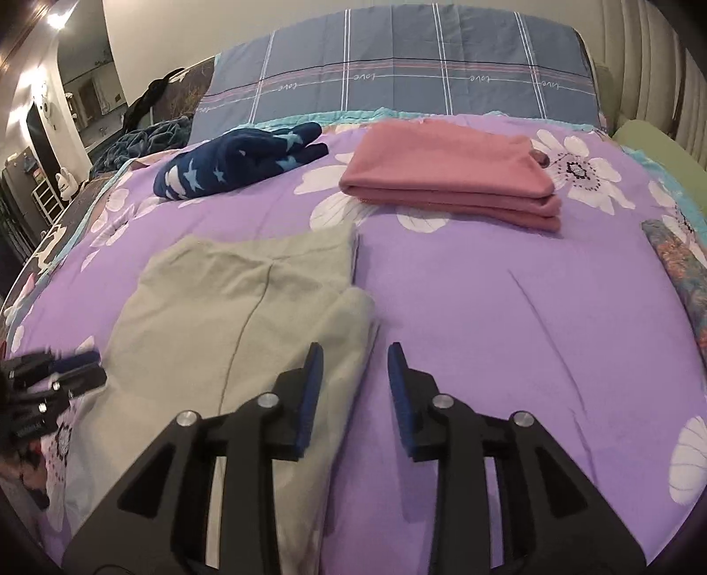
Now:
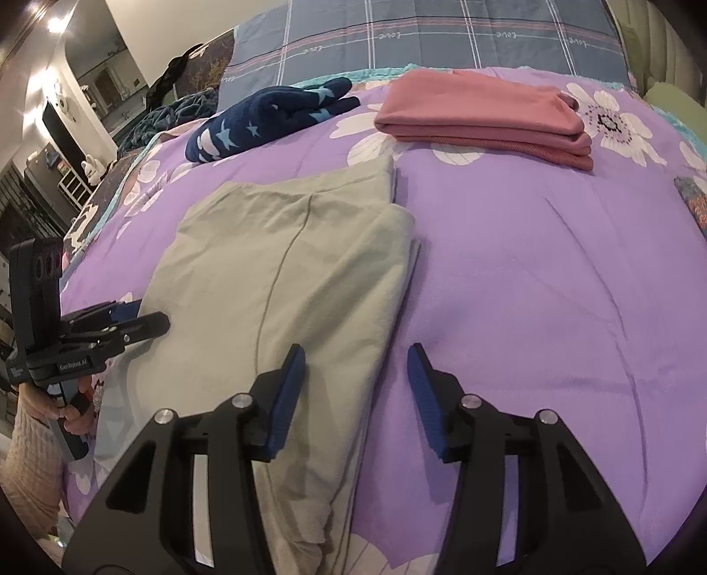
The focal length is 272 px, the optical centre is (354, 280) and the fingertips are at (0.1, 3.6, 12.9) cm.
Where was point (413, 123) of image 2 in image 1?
[378, 186]
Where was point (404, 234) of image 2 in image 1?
[362, 319]
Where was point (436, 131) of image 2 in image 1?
[401, 195]
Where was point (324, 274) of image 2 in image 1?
[283, 356]
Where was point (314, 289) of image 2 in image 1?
[272, 373]
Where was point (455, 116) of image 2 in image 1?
[421, 180]
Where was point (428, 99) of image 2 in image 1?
[395, 158]
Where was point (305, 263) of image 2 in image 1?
[264, 340]
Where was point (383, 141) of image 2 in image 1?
[347, 202]
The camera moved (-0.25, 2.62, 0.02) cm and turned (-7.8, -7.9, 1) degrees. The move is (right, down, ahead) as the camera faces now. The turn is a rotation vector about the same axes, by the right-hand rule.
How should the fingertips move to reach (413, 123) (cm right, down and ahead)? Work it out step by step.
Same point in image 1: (378, 186)
Lens distortion: too large to triangulate
Depth by eye ≈ 19.9 cm
Right of the camera ≈ 5.0 cm
Down from the camera ≈ -13.4 cm
From the fingertips = (right, down, depth) − fingertips = (5.0, -13.4, 19.9) − (0.1, 3.6, 12.9) = (4.9, -17.0, 7.0) cm
Is that point where the fingertips would close? no
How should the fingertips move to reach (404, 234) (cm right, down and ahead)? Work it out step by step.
Same point in image 1: (362, 319)
Lens distortion: small
Corrected for the turn = (362, 319) rotated by (7.8, 7.9, -1) degrees = (400, 281)
Parallax in y = 281 − 234 = 47 px
Pixels from centre = 281 − 280 = 1 px
Depth = (focal length × move down − pixels from centre × move ahead) ÷ parallax = (272 × 2.62 − 1 × 0.02) ÷ 47 = (712.64 − 0.02) ÷ 47 = 712.62 ÷ 47 = 15.2 cm
Right of the camera = (x − centre x) × depth ÷ focal length = (404 − 354) × 15.2 ÷ 272 = 2.8 cm
Down from the camera = (y − centre y) × depth ÷ focal length = (234 − 280) × 15.2 ÷ 272 = -2.6 cm
From the fingertips = (right, down, depth) − fingertips = (2.8, -2.6, 15.2) − (0.1, 3.6, 12.9) = (2.7, -6.2, 2.3) cm
Is that point where the fingertips would close? no
